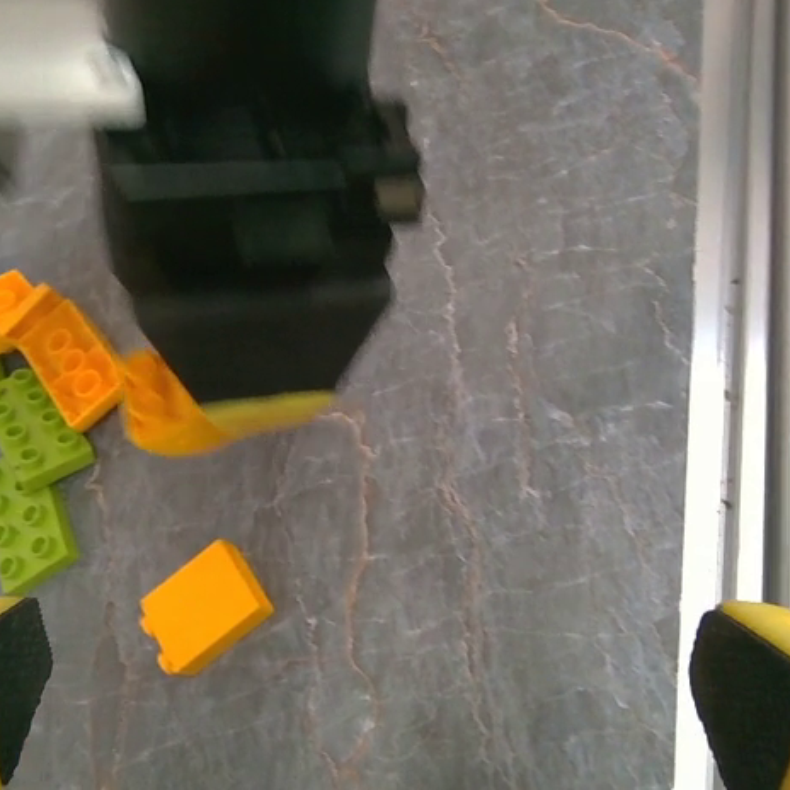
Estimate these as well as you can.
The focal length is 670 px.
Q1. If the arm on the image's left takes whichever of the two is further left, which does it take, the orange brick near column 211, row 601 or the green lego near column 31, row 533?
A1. the green lego

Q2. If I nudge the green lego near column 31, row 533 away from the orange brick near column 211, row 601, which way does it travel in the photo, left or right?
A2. left

